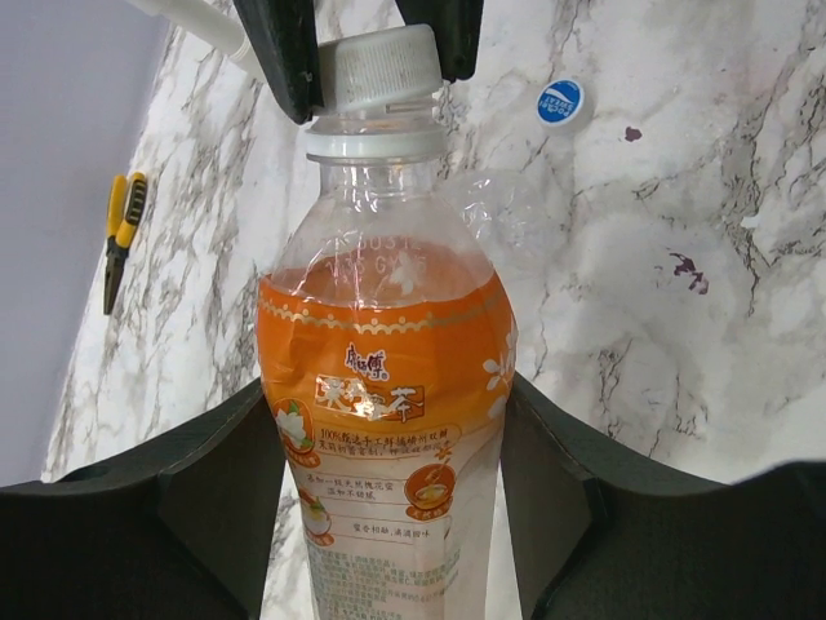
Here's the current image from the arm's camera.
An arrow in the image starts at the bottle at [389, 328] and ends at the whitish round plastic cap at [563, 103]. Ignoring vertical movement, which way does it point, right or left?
right
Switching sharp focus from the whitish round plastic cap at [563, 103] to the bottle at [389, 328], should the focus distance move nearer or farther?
nearer
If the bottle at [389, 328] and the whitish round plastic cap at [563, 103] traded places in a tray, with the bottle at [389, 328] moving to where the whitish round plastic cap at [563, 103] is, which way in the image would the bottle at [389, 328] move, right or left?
right
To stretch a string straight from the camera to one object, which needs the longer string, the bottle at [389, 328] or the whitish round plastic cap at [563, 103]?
the whitish round plastic cap
